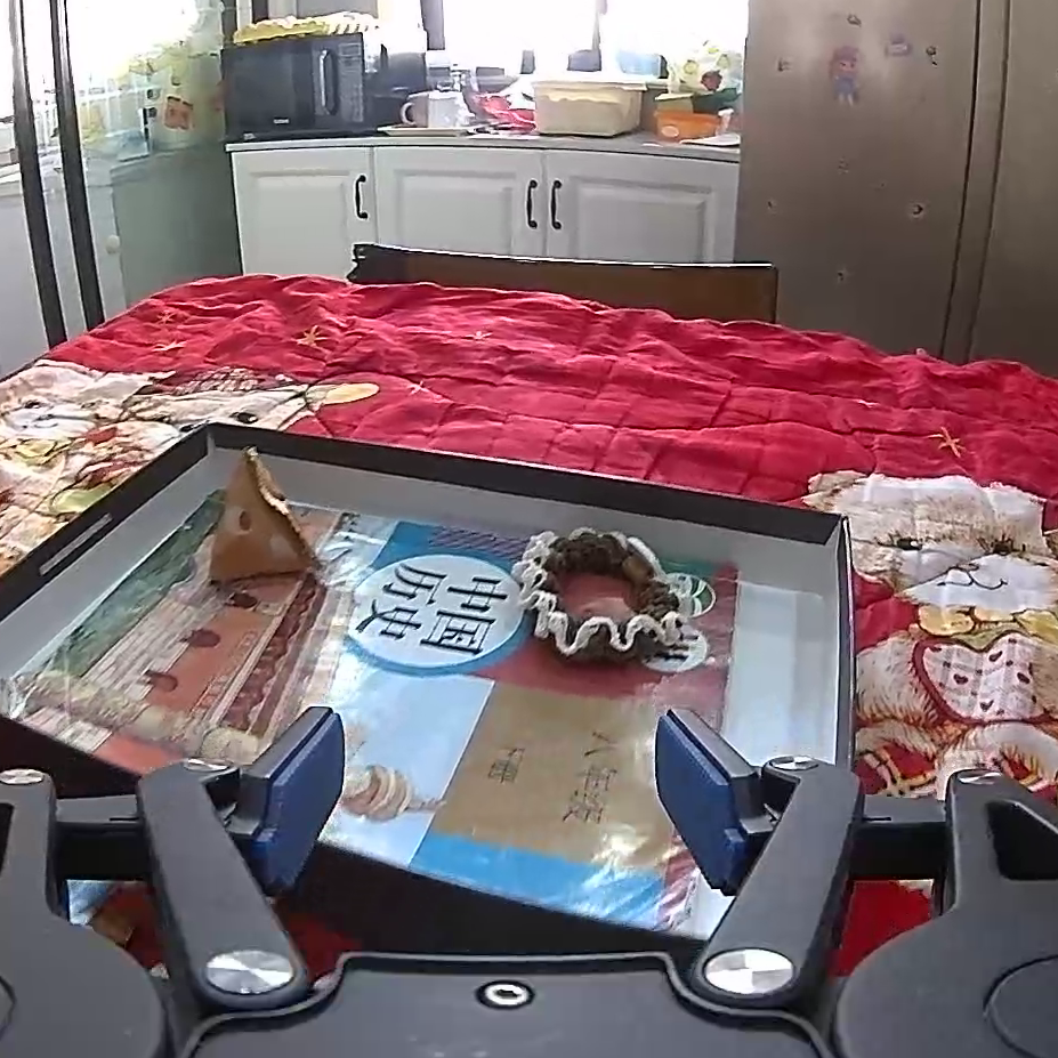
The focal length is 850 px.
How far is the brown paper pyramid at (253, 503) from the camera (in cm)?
37.0
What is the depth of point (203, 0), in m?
1.98
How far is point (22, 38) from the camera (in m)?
1.48
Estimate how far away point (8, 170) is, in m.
2.31
